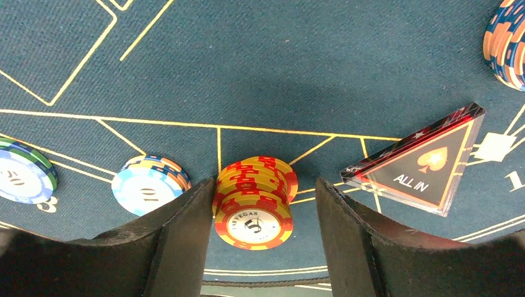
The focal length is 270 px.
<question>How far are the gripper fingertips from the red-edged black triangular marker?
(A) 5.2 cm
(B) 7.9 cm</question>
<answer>B</answer>
